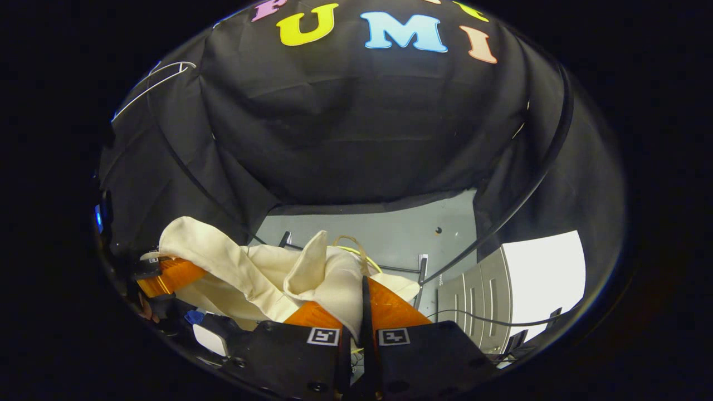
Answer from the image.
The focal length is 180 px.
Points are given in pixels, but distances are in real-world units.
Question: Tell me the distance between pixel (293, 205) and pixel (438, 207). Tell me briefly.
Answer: Roughly 1065 millimeters in a straight line.

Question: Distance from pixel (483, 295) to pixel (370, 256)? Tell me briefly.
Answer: I get 718 millimeters.

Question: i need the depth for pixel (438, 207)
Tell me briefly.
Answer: Roughly 1172 millimeters from the viewpoint.

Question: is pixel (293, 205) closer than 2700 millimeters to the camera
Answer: Yes

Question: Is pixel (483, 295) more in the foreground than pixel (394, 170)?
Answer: Yes

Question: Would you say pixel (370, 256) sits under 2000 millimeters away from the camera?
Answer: Yes

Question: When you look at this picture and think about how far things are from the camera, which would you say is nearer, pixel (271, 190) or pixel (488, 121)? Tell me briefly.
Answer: Pretty sure it's pixel (488, 121).

